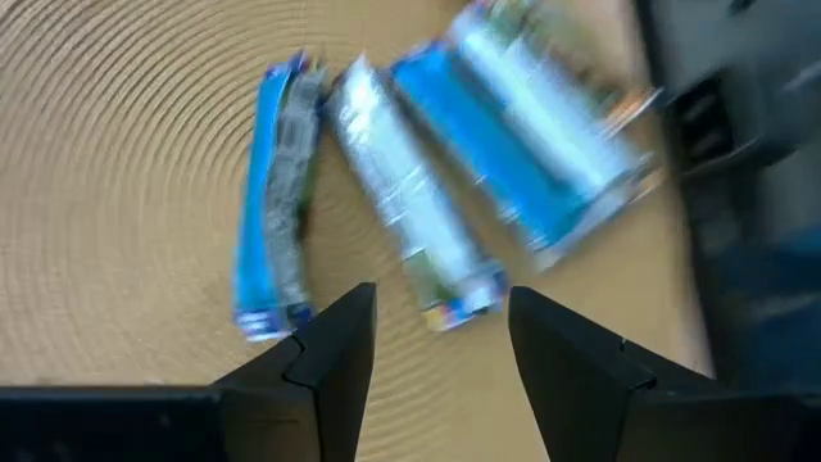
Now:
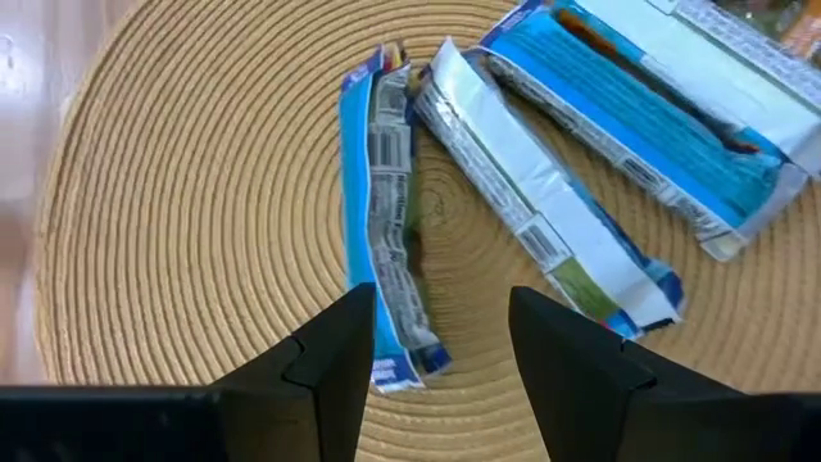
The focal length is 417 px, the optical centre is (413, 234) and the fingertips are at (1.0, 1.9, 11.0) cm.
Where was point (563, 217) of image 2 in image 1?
[425, 216]
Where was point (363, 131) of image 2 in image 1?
[274, 116]
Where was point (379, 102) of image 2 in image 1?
[291, 94]
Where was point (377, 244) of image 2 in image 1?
[270, 212]
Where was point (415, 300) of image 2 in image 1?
[294, 265]
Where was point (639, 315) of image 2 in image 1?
[469, 302]
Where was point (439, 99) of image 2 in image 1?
[345, 104]
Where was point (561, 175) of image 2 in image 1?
[428, 182]
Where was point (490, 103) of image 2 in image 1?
[385, 115]
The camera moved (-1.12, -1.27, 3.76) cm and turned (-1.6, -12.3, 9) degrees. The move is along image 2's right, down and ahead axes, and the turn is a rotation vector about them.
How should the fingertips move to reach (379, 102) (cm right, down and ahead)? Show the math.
In image 1: (291, 94)
Lens distortion: small
With the camera's turn undone = (291, 94) rotated by (1.6, 12.3, -9) degrees = (362, 101)
Disparity in x = 362 - 379 = -17 px
Pixels from centre = 362 - 413 = -51 px
Depth = (focal length * move right - pixels from centre * move ahead) / disparity = (417 * (-1.12) - (-51) * 3.76) / (-17) = (-467.04 - (-191.76)) / (-17) = -275.28 / (-17) = 16.2 cm
Right of the camera = (x - centre x) * depth / focal length = (379 - 413) * 16.2 / 417 = -1.3 cm
Down from the camera = (y - centre y) * depth / focal length = (102 - 234) * 16.2 / 417 = -5.1 cm
Offset = (right, down, depth) - fingertips = (-1.3, -5.1, 16.2) - (1.0, 1.9, 11.0) = (-2.3, -7.0, 5.2) cm
If I closed now, would that point be between the fingertips? no
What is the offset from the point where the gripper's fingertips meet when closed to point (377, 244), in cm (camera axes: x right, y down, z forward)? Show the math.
In image 1: (270, 212)
Lens distortion: small
With the camera's turn undone = (270, 212) rotated by (1.6, 12.3, -9) degrees = (362, 216)
Disparity in y = 216 - 244 = -28 px
Pixels from centre = 216 - 234 = -18 px
Depth = (focal length * move down - pixels from centre * move ahead) / disparity = (417 * (-1.27) - (-18) * 3.76) / (-28) = (-529.59 - (-67.68)) / (-28) = -461.91 / (-28) = 16.5 cm
Right of the camera = (x - centre x) * depth / focal length = (377 - 413) * 16.5 / 417 = -1.4 cm
Down from the camera = (y - centre y) * depth / focal length = (244 - 234) * 16.5 / 417 = 0.4 cm
Offset = (right, down, depth) - fingertips = (-1.4, 0.4, 16.5) - (1.0, 1.9, 11.0) = (-2.4, -1.5, 5.5) cm
If I closed now, would that point be between the fingertips? no
